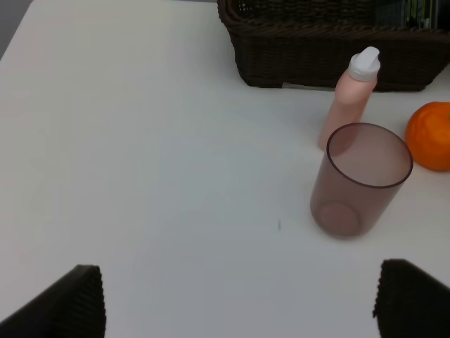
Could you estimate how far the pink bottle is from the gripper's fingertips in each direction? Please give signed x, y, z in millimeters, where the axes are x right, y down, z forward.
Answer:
116, -111, 279
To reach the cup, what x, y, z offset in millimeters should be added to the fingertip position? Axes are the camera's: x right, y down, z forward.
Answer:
119, -36, 256
